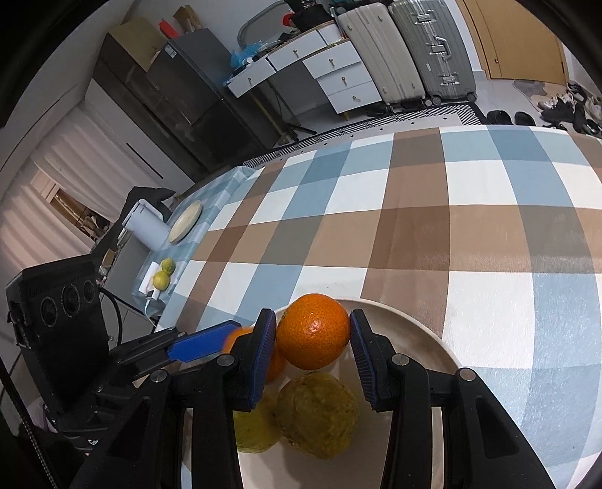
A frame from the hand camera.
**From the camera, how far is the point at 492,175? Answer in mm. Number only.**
157

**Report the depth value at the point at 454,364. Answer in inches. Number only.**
3.5

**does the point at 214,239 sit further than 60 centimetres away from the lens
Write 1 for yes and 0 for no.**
0

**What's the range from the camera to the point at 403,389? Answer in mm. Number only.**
60

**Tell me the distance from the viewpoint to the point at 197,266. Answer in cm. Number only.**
34.7

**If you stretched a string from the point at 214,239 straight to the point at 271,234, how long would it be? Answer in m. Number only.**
0.143

